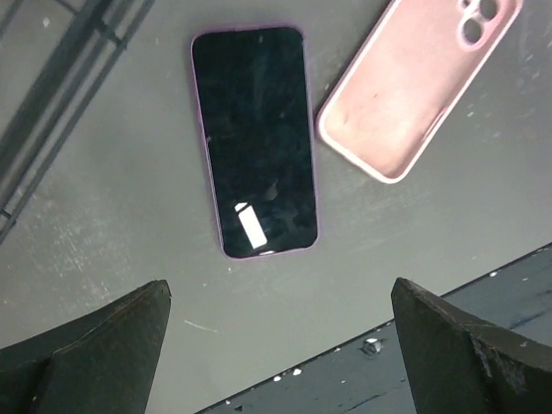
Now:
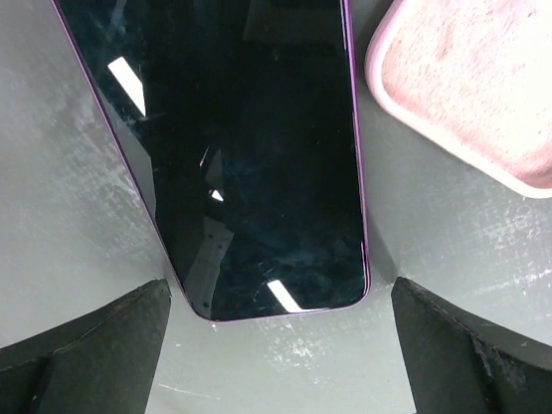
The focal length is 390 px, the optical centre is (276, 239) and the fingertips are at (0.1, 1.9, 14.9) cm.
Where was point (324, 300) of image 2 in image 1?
[296, 240]
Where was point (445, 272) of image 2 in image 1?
[356, 231]
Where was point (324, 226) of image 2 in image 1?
[298, 196]
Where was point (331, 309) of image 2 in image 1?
[297, 249]
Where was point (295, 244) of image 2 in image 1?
[283, 206]
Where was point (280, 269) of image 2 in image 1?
[274, 221]
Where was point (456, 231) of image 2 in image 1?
[358, 207]
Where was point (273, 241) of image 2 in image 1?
[273, 203]
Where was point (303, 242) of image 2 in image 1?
[287, 205]
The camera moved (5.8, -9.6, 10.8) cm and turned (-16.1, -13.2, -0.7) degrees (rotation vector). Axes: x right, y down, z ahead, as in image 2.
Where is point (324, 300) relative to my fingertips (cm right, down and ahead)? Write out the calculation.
Same point in image 1: (296, 240)
Lens distortion: small
Corrected for the turn = (296, 240) rotated by (16.1, 13.2, 0.7) degrees = (393, 126)
Shift in y = 126 - 300 = -174 px
Pixels from centre = 126 - 239 = -113 px
Depth = (focal length * move down - pixels from centre * move ahead) / shift = (390 * (-9.6) - (-113) * 10.8) / (-174) = (-3744 - (-1220.4)) / (-174) = -2523.6 / (-174) = 14.5 cm
Right of the camera = (x - centre x) * depth / focal length = (324 - 276) * 14.5 / 390 = 1.8 cm
Down from the camera = (y - centre y) * depth / focal length = (300 - 239) * 14.5 / 390 = 2.3 cm
From the fingertips = (right, down, depth) - fingertips = (1.8, 2.3, 14.5) - (0.1, 1.9, 14.9) = (1.7, 0.4, -0.4) cm
Between the fingers? yes
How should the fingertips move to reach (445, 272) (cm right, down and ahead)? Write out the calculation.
Same point in image 1: (356, 231)
Lens distortion: small
Corrected for the turn = (356, 231) rotated by (16.1, 13.2, 0.7) degrees = (464, 114)
Shift in y = 114 - 272 = -158 px
Pixels from centre = 114 - 239 = -125 px
Depth = (focal length * move down - pixels from centre * move ahead) / shift = (390 * (-9.6) - (-125) * 10.8) / (-158) = (-3744 - (-1350)) / (-158) = -2394 / (-158) = 15.2 cm
Right of the camera = (x - centre x) * depth / focal length = (445 - 276) * 15.2 / 390 = 6.6 cm
Down from the camera = (y - centre y) * depth / focal length = (272 - 239) * 15.2 / 390 = 1.3 cm
From the fingertips = (right, down, depth) - fingertips = (6.6, 1.3, 15.2) - (0.1, 1.9, 14.9) = (6.5, -0.6, 0.3) cm
Between the fingers? no
